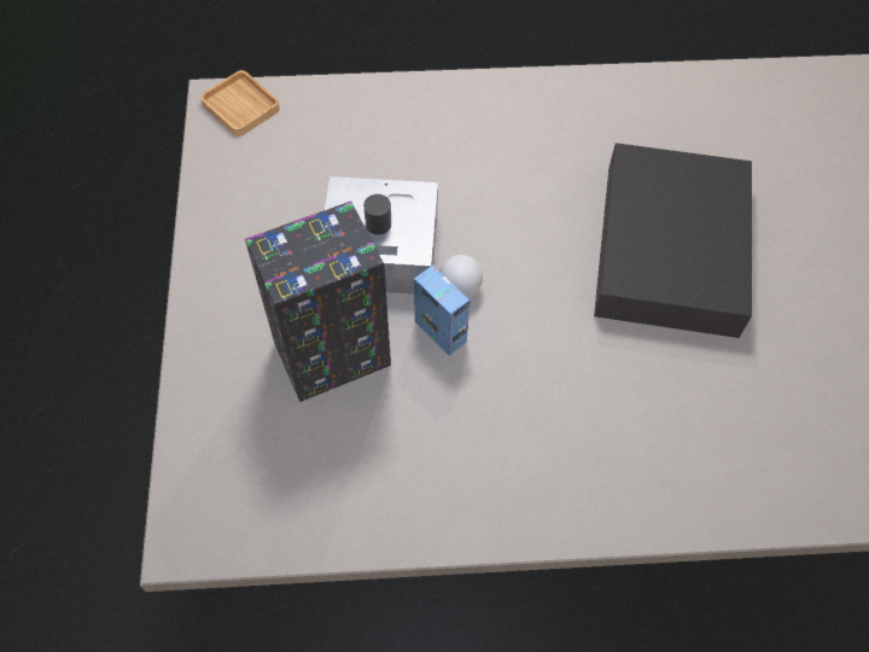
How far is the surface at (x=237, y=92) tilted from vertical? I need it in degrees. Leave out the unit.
90
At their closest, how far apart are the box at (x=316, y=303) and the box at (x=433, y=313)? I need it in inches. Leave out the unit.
2.1
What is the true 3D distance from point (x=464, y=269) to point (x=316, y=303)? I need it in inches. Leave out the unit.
10.1
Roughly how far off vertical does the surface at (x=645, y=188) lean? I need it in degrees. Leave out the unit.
90
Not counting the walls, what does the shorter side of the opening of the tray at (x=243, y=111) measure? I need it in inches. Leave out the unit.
2.9
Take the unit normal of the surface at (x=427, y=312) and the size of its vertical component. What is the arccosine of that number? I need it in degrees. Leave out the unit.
90
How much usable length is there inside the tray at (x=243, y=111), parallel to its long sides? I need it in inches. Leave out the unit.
3.3
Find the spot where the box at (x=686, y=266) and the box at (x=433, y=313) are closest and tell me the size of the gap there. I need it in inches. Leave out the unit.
6.6
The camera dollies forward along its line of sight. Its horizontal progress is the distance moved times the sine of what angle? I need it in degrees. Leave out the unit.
30
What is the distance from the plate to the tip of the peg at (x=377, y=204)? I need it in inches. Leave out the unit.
1.6
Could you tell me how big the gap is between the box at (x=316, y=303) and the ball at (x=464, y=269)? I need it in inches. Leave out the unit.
3.9
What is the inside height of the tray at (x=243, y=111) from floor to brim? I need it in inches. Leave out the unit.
0.4
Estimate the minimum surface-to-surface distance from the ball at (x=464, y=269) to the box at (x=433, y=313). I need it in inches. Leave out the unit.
0.8
